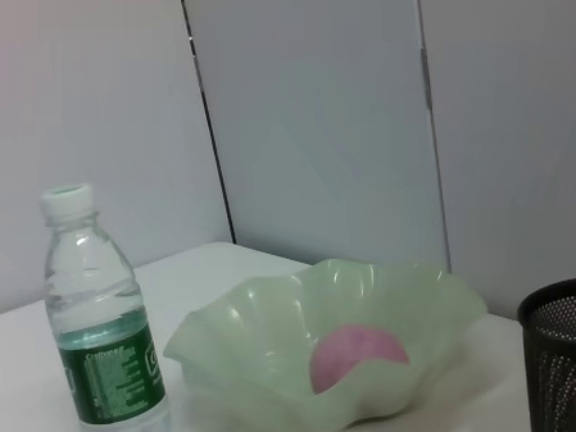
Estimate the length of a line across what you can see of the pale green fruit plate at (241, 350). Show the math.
Physical size ≈ 19.7 cm
Edge pixels: (186, 380), (485, 310)
Apparent size = √((485 - 186)² + (380 - 310)²) = 307 px
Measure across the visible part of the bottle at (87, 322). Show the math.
Physical size ≈ 5.7 cm
Edge pixels: (53, 331), (144, 309)
Apparent size = √((144 - 53)² + (331 - 309)²) = 94 px
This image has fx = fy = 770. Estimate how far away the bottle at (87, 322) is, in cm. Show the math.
Depth = focal length · physical size / apparent size = 770 · 5.7 / 94 = 46.7 cm
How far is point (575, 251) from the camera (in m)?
0.542
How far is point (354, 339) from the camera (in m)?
0.493
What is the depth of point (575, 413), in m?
0.341
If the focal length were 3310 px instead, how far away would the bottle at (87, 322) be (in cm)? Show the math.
Depth = focal length · physical size / apparent size = 3310 · 5.7 / 94 = 200.7 cm
